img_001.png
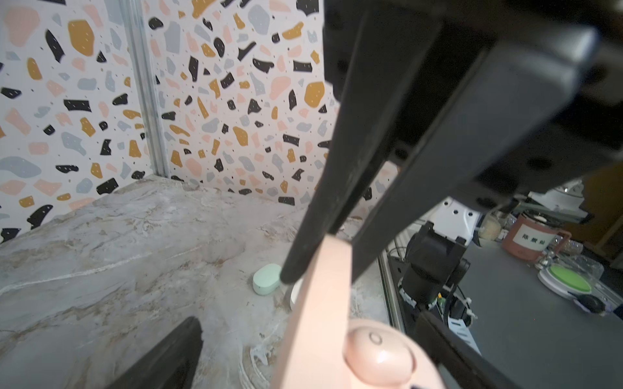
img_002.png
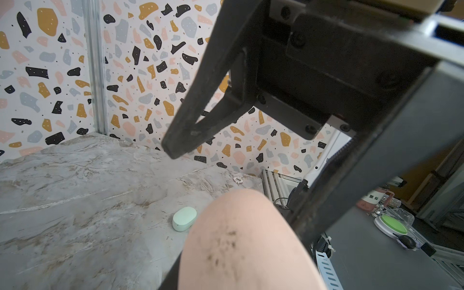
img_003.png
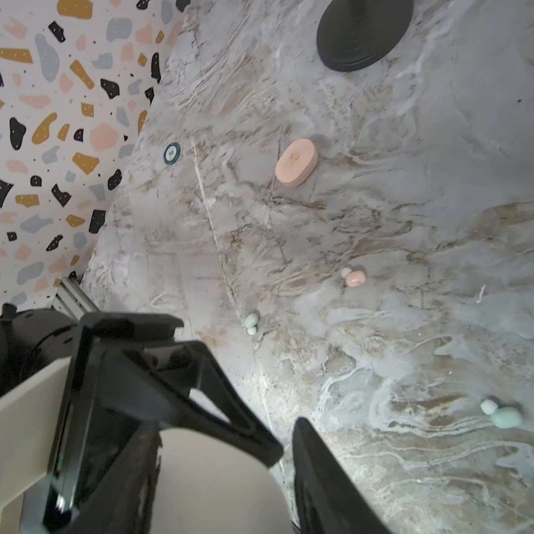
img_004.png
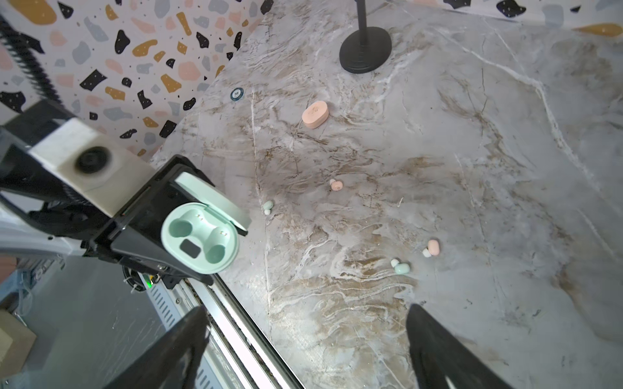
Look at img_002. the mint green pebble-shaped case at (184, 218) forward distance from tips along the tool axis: 0.21 meters.
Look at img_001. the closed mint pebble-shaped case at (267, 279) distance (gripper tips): 0.31 meters.
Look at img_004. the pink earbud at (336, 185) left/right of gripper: Right.
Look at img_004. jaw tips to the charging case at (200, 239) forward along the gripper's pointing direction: 0.07 meters.
